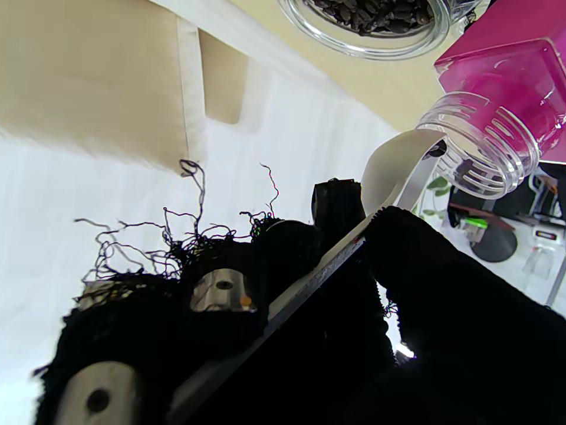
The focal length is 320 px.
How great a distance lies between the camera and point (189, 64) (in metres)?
0.461

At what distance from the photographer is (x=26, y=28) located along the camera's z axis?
335mm

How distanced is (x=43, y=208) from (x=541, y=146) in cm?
45.5

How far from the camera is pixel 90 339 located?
0.056 metres

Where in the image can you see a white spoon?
(395, 168)

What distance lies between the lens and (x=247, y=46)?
0.523 m

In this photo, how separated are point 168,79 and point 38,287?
0.312 meters

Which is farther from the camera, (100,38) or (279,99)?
(279,99)

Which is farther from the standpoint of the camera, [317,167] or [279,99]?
[317,167]

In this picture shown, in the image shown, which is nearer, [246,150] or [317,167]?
[246,150]

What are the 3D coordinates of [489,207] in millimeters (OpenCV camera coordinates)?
(1556, -38, 2413)

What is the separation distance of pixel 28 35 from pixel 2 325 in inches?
12.76

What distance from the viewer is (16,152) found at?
0.347 meters

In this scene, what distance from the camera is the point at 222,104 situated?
1.669 ft

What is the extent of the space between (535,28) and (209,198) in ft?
1.523

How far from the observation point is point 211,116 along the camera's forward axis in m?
0.499

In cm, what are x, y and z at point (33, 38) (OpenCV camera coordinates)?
(-26.7, -18.5, 34.0)

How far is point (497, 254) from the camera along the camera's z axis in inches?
104.10
